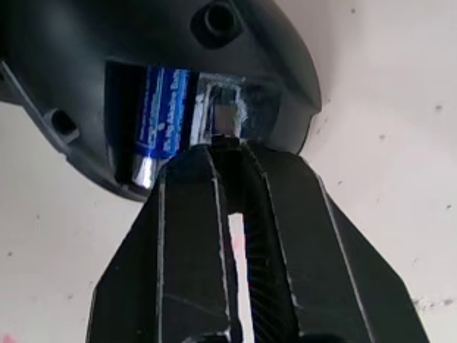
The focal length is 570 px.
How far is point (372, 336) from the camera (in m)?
0.059
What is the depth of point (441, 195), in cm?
14.2
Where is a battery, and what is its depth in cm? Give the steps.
Position in the image: (160, 119)
Edge pixels: (137, 125), (183, 131)
Apparent span = sqrt((183 - 137)^2 + (131 - 125)^2) = 46 px
Physical span: about 1.1 cm
Distance from the camera = focal length * physical span / apparent span = 570 * 1.1 / 46 = 13.6 cm
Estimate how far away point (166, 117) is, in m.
0.124
